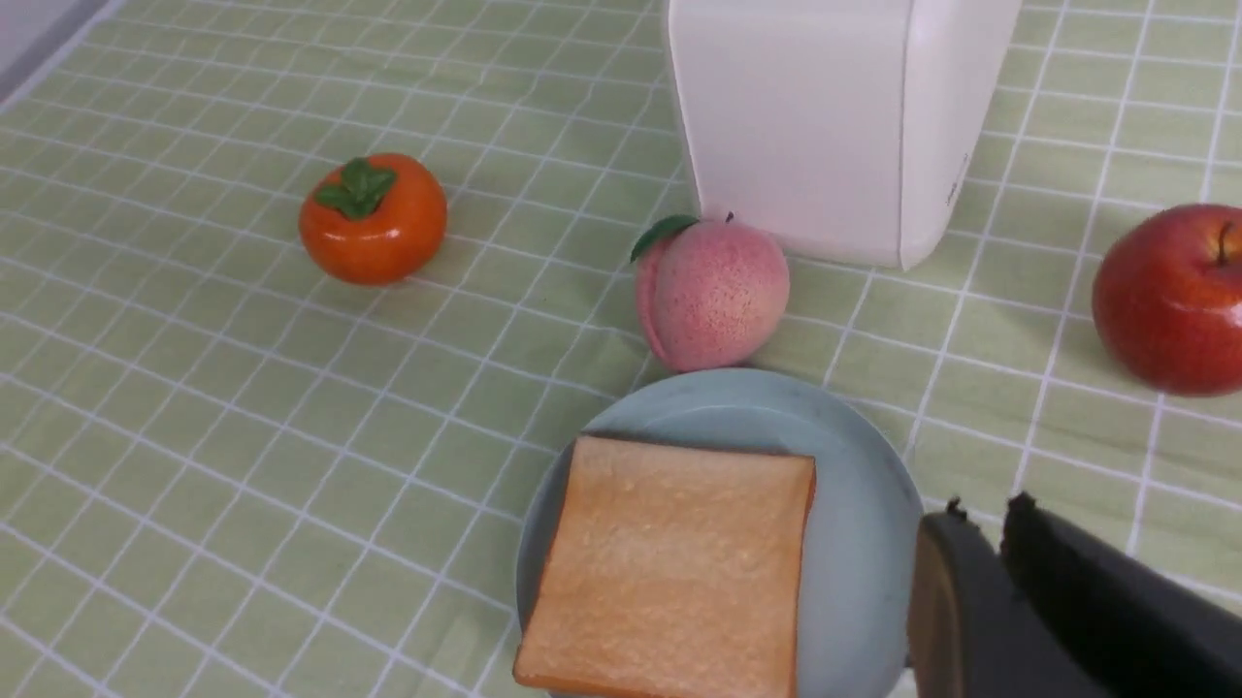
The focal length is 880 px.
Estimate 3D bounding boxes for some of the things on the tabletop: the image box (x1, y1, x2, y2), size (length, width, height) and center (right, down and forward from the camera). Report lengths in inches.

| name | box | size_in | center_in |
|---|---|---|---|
| pink peach | [636, 221, 790, 372] | [2.9, 1.9, 2.9] | [1.9, -0.7, 17.3] |

